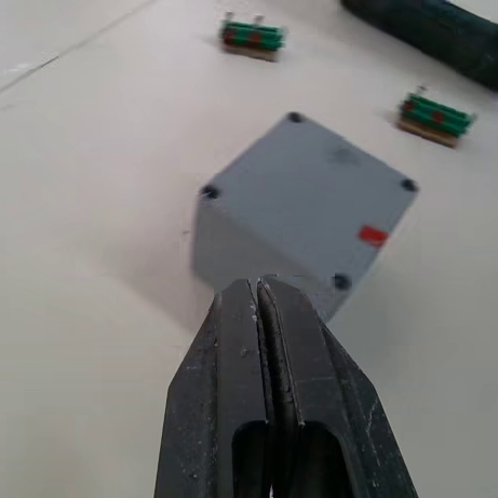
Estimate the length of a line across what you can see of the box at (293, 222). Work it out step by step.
Physical span ~ 7.2 cm
Edges: (218, 173), (366, 269)
Span in the image = sqrt((366 - 218)**2 + (269 - 173)**2) = 176 px
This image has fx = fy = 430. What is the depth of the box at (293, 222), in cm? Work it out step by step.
Distance = focal length * physical span / span in the image = 430 * 7.2 / 176 = 17.6 cm
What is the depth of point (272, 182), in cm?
18.3
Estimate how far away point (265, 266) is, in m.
0.17
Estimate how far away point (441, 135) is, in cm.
29.8
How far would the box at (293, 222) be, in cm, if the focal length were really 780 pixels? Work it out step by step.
Distance = focal length * physical span / span in the image = 780 * 7.2 / 176 = 31.9 cm
